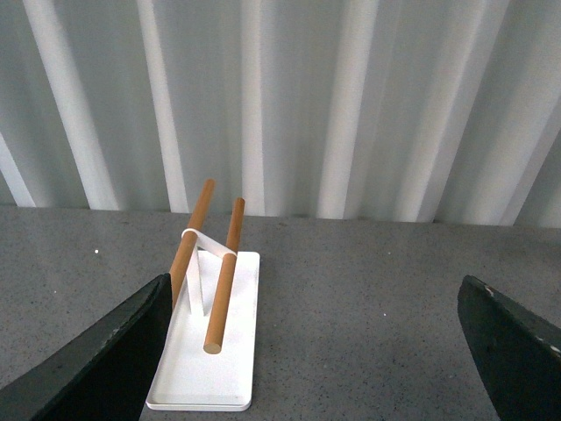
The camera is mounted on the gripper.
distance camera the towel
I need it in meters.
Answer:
not visible
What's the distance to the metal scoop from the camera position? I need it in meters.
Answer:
metal scoop not visible
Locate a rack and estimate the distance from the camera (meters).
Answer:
column 206, row 369, 0.392 m
